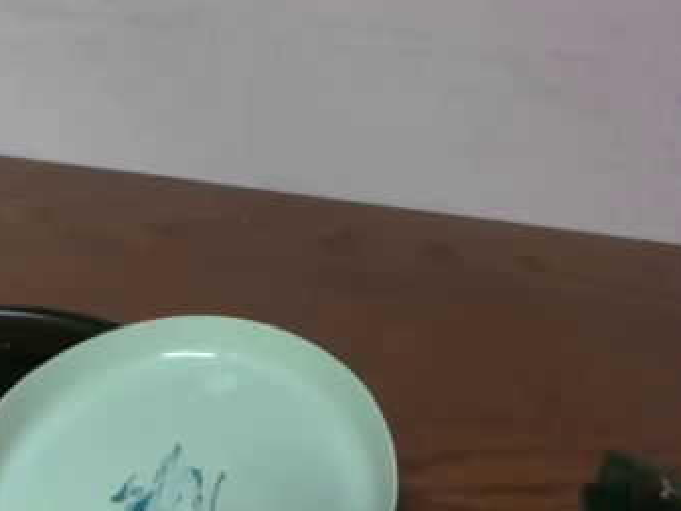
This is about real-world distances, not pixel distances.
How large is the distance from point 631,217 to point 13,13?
0.574m

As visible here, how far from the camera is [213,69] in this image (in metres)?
0.559

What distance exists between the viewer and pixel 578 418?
1.313 feet

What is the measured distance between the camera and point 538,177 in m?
0.614

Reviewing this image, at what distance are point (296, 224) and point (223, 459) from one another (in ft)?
0.997

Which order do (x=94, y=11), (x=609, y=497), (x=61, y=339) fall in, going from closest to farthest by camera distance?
(x=609, y=497)
(x=61, y=339)
(x=94, y=11)

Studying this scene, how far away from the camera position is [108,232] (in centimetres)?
50.0

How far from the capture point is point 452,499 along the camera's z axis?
32.7cm

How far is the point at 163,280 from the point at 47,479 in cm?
20.6

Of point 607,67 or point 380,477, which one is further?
point 607,67

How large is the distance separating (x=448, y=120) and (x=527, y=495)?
0.342 metres

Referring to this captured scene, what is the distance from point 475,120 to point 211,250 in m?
0.255

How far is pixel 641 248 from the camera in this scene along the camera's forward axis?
633mm

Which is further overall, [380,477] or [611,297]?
[611,297]

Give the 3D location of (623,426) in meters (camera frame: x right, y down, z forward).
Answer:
(0.161, 0.099, 0.400)

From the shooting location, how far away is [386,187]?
0.613 meters

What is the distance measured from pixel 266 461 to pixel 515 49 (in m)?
0.415

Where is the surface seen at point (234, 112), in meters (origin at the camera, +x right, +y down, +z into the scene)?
(-0.095, -0.126, 0.577)

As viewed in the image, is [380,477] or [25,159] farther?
[25,159]

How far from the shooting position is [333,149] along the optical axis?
595 millimetres

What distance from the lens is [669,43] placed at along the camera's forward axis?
22.25 inches

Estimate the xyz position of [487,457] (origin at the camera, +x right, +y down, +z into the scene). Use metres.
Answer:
(0.076, 0.107, 0.358)

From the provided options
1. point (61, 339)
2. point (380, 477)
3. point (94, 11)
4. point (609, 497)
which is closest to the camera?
point (609, 497)
